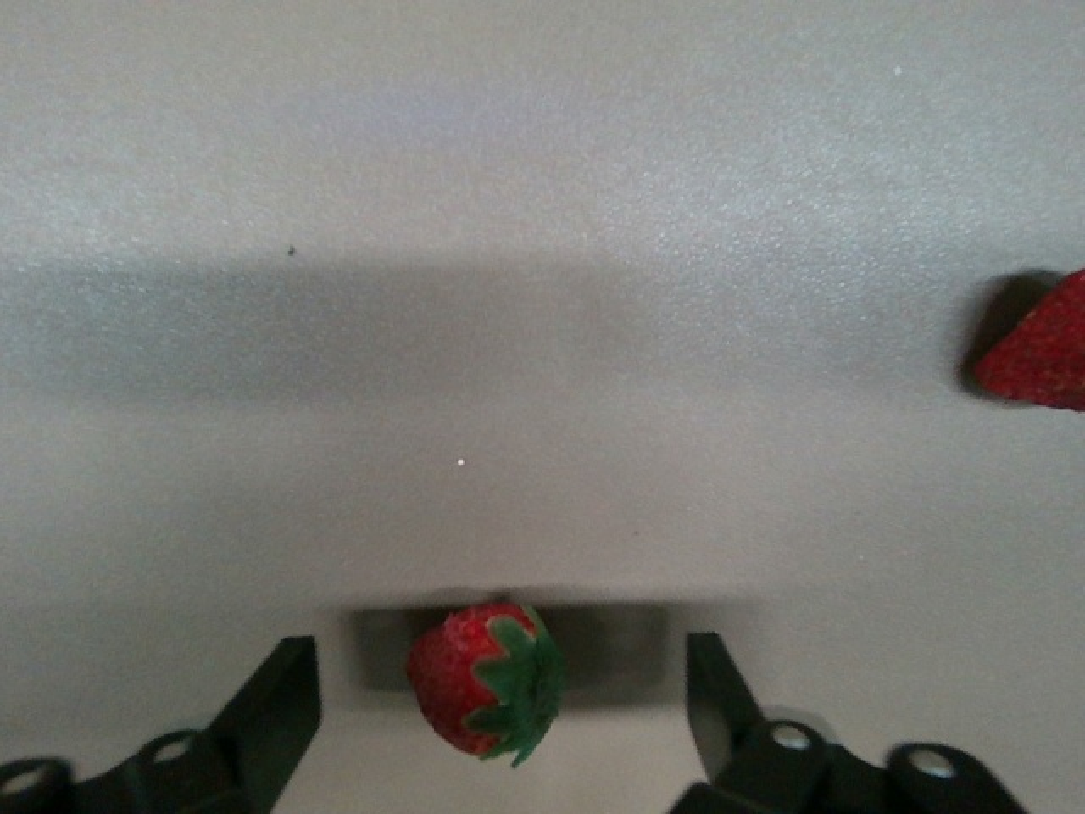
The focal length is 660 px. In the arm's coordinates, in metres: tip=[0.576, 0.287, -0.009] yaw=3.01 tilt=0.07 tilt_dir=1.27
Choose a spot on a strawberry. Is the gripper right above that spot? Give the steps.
Strawberry: at (484, 682)
Where the gripper would land: (503, 648)
Offset right in the picture ≈ -0.003 m
Offset up in the picture ≈ 0.008 m (measured parallel to the ground, though from here the point appears below the landing spot)
Picture right, in the arm's axes = (cos(yaw), sin(yaw)) = (cos(3.01), sin(3.01)) = (-0.991, 0.131)
Picture up, in the arm's axes = (-sin(yaw), cos(yaw)) = (-0.131, -0.991)
Move = offset right * picture right + offset up * picture up = -0.003 * (-0.991, 0.131) + 0.008 * (-0.131, -0.991) = (0.002, -0.008) m
Target = tip + move = (0.576, 0.287) + (0.002, -0.008) = (0.578, 0.279) m
Length of the move = sqrt(0.002^2 + (-0.008)^2) = 0.008 m
Lined up (within 0.02 m)? 0.008 < 0.02, so yes
